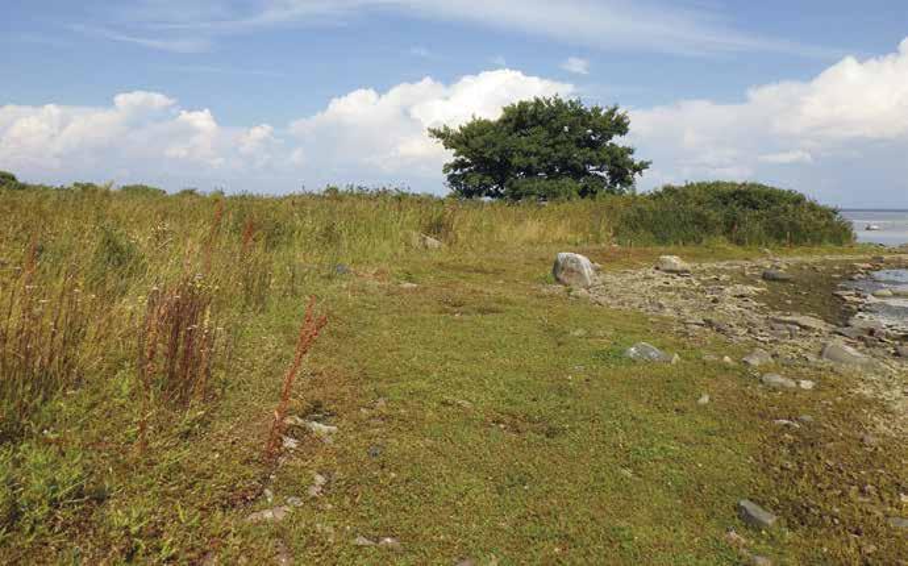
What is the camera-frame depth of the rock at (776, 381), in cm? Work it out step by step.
Edges: (761, 376), (797, 385)
Physical size across the view: about 33.7 cm
Size in pixels = sqrt((797 - 761)^2 + (385 - 376)^2) = 37 px
Focal length: about 620 px
Distance from the camera = focal length * physical size / size in pixels = 620 * 33.7 / 37 = 564.7 cm
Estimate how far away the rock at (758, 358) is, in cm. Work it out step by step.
Edges: (743, 362), (769, 353)
Physical size across the view: about 28.8 cm
Size in pixels = sqrt((769 - 743)^2 + (362 - 353)^2) = 28 px
Distance from the camera = focal length * physical size / size in pixels = 620 * 28.8 / 28 = 637.7 cm
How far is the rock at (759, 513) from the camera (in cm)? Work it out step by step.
Edges: (737, 502), (775, 525)
Physical size across the view: about 25.3 cm
Size in pixels = sqrt((775 - 737)^2 + (525 - 502)^2) = 44 px
Distance from the camera = focal length * physical size / size in pixels = 620 * 25.3 / 44 = 356.5 cm
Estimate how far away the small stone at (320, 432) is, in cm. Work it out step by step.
Edges: (306, 425), (337, 432)
Physical size across the view: about 22.0 cm
Size in pixels = sqrt((337 - 306)^2 + (432 - 425)^2) = 32 px
Distance from the camera = focal length * physical size / size in pixels = 620 * 22.0 / 32 = 426.2 cm
